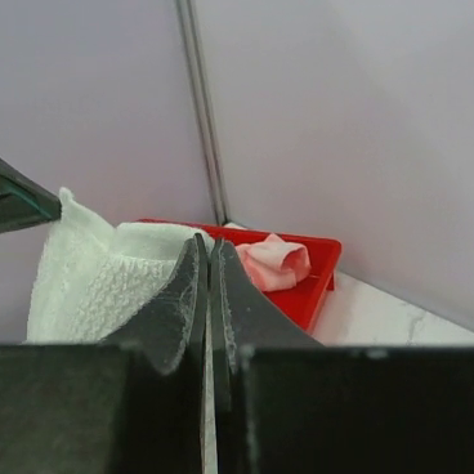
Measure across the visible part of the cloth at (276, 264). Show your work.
Real size ≈ 9.7 cm
Edge pixels: (267, 237), (285, 289)
Size in the image = √((285 - 267)² + (289 - 237)²) = 55 px
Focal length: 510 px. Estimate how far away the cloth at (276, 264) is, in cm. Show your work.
Distance = focal length × real size / size in the image = 510 × 9.7 / 55 = 89.9 cm
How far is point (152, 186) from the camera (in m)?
1.07
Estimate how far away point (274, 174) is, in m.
1.01
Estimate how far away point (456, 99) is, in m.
0.65
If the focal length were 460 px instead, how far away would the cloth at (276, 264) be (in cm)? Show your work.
Distance = focal length × real size / size in the image = 460 × 9.7 / 55 = 81.1 cm
